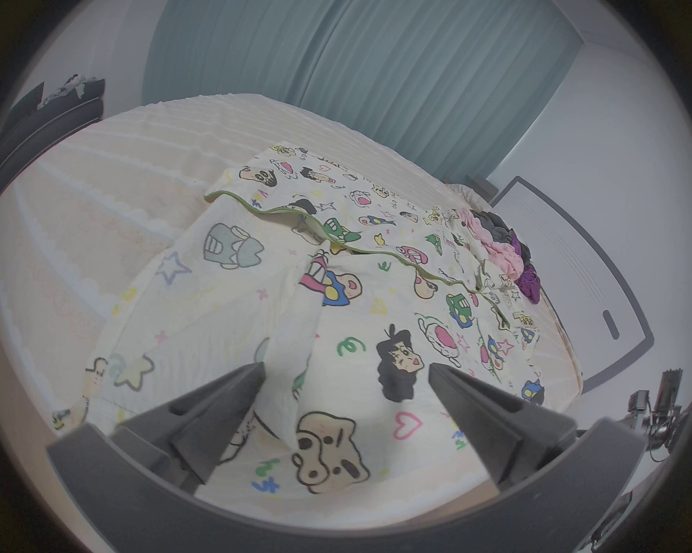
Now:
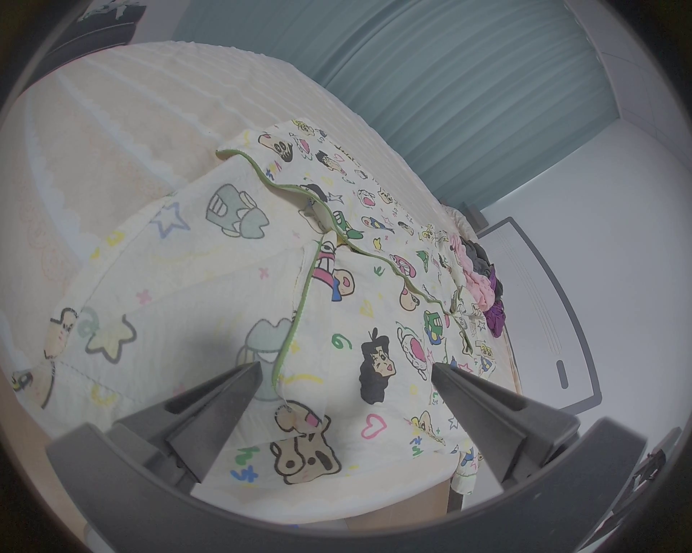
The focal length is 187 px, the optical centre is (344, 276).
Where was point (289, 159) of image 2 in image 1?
[273, 184]
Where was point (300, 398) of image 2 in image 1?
[316, 407]
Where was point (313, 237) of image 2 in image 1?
[309, 250]
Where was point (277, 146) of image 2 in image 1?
[258, 175]
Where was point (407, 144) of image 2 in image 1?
[393, 135]
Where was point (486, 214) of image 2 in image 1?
[493, 180]
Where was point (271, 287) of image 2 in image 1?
[274, 306]
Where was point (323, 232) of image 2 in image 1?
[319, 243]
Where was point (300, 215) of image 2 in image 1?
[293, 233]
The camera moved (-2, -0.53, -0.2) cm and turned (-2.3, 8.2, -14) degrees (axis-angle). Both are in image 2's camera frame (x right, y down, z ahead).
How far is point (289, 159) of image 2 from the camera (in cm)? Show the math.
In image 1: (273, 184)
Lens distortion: too large to triangulate
Depth by eye ≈ 18.5 cm
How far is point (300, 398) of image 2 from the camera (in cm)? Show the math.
In image 1: (316, 407)
Lens distortion: too large to triangulate
Depth by eye ≈ 9.2 cm
